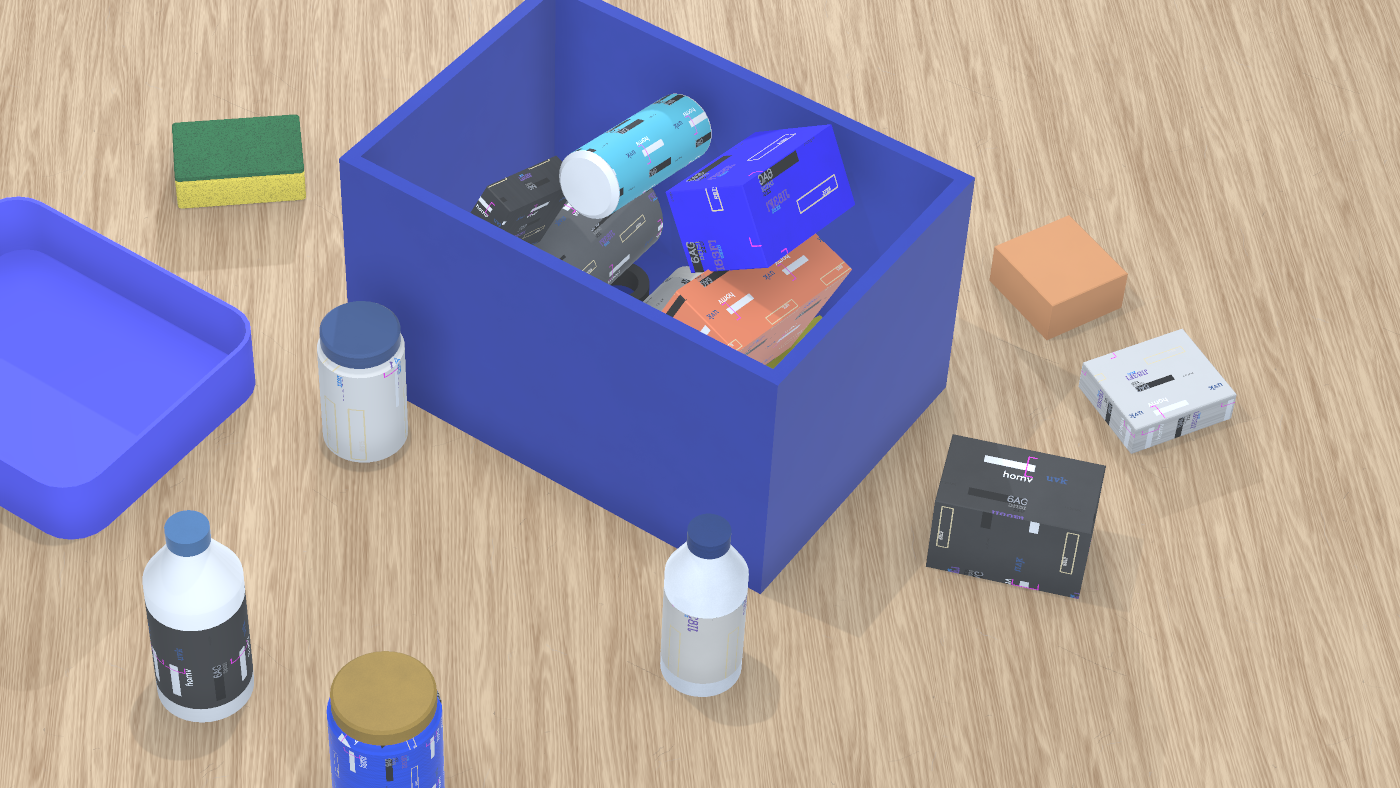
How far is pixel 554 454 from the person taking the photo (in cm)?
232.8

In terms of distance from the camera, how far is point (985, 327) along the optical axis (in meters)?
2.481

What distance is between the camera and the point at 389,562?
7.509ft

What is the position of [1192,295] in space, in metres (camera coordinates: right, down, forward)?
(0.395, -0.079, 2.515)

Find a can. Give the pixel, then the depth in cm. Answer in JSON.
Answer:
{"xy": [635, 156], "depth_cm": 229.7}

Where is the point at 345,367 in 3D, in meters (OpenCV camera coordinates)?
(-0.258, -0.019, 2.282)

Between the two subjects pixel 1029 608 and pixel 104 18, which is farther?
pixel 104 18

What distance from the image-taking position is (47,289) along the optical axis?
2.464 m

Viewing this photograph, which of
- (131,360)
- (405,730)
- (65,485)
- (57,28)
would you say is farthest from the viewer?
(57,28)

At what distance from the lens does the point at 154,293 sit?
2.432 metres

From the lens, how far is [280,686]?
7.238 feet

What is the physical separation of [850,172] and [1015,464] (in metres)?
0.252

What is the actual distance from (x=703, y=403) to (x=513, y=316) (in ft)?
0.543

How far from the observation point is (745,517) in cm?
223.5

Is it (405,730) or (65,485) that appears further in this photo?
(65,485)

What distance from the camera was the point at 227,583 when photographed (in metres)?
2.106

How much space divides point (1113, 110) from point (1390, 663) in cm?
61.3

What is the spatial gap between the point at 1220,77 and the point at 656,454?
730 mm
